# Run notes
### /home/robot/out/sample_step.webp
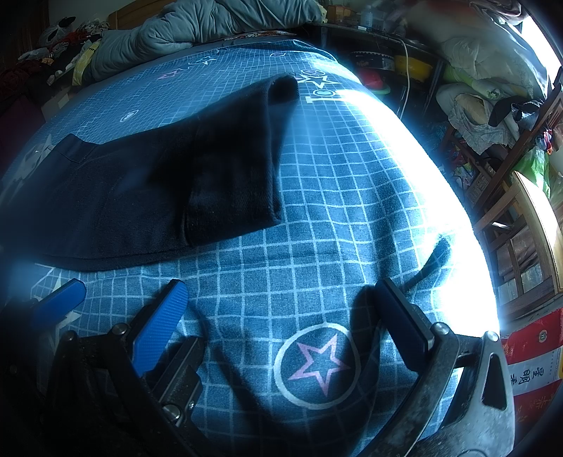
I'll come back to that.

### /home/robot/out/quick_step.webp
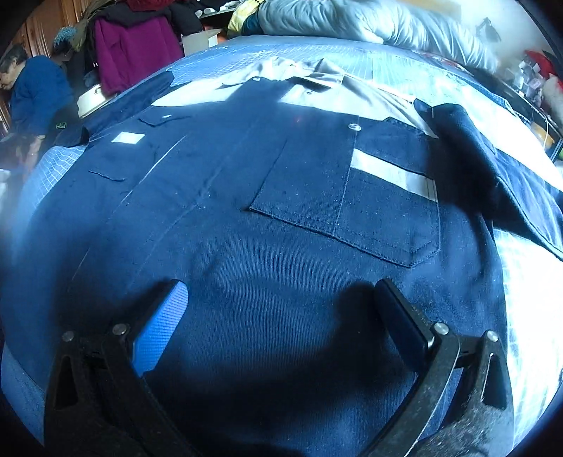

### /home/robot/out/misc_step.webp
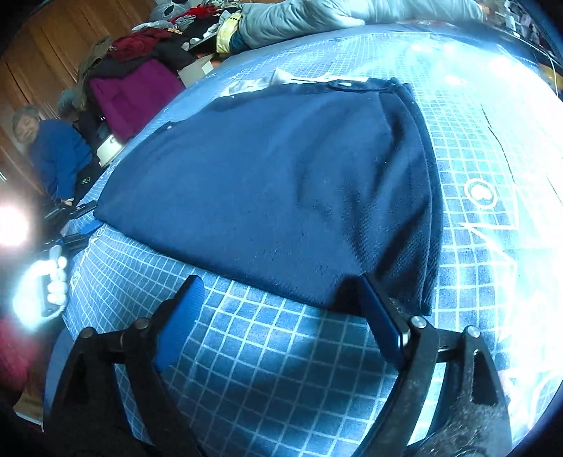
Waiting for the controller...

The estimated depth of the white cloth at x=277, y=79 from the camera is 311 millimeters.
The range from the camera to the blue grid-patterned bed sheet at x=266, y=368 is 99 millimeters.
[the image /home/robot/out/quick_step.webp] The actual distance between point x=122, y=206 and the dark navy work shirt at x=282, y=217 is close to 133 millimeters.
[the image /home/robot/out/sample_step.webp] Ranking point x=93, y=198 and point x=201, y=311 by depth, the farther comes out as point x=93, y=198.
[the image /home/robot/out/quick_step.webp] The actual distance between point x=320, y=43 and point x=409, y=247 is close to 847 millimeters.
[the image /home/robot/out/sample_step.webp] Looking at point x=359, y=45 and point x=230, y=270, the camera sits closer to point x=230, y=270.
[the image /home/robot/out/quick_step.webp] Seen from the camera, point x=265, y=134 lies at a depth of 190 millimeters.
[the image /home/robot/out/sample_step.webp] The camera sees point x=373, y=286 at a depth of 94 millimeters.
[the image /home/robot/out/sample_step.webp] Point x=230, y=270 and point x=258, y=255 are 15 millimeters apart.
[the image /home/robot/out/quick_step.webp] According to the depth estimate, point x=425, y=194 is 136 millimeters from the camera.
